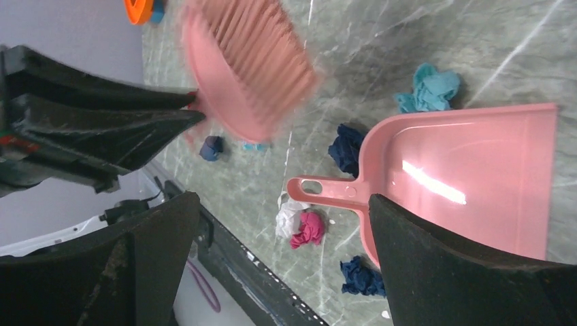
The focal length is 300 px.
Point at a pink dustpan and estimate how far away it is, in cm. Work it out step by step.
Position in the image: (459, 162)
Edge pixels: (288, 190), (550, 181)
Size in the image = √((550 − 288)² + (190 − 181)²) = 262 px
True size ≈ 20.5 cm
Distance = focal length × true size ÷ size in the image = 300 × 20.5 ÷ 262 = 23.5 cm
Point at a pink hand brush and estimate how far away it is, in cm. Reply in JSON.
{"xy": [247, 58], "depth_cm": 19.3}
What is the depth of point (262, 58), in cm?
18.3
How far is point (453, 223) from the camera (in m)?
0.236
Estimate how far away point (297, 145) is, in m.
0.351
